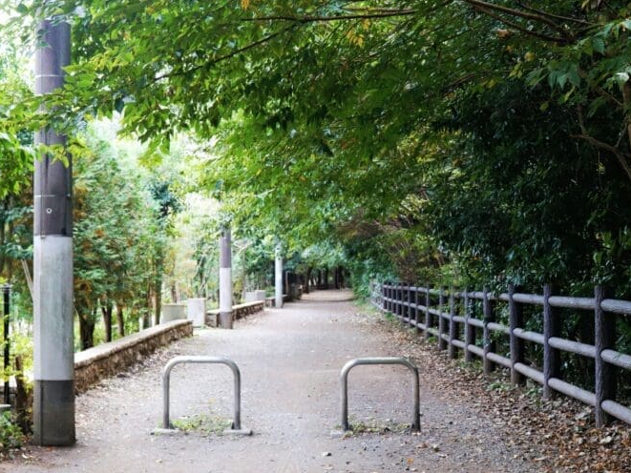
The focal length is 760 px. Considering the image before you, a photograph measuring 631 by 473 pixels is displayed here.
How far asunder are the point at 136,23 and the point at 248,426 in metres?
5.18

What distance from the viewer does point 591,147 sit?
777cm

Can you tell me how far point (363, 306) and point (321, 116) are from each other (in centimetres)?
3345

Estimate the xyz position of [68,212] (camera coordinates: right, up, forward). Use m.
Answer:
(-2.56, 0.25, 7.80)

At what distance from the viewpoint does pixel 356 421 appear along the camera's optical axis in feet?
29.7

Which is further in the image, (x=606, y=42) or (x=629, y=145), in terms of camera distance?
(x=629, y=145)

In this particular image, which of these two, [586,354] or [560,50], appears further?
[586,354]

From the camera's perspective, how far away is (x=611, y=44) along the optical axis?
16.5ft

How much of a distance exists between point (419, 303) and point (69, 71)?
1562cm

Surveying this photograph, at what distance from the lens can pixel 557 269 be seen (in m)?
9.10

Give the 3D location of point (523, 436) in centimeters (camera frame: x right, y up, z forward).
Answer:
(220, -212, 808)

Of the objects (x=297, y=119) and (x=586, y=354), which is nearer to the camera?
(x=297, y=119)

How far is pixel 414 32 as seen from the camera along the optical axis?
625cm

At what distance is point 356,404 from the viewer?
10.2 m

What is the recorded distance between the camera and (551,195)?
8.48m

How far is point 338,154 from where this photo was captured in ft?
30.7

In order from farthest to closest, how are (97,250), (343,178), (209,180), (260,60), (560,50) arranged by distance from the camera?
(97,250) > (209,180) > (343,178) > (260,60) > (560,50)

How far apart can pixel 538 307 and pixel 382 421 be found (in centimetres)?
285

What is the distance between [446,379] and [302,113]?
7506 millimetres

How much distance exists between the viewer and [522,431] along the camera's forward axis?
8.30 metres

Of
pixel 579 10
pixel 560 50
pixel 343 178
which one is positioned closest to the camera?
pixel 560 50

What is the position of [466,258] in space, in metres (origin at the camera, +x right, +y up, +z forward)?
(2.66, -0.40, 13.54)

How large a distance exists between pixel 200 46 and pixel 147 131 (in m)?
0.82
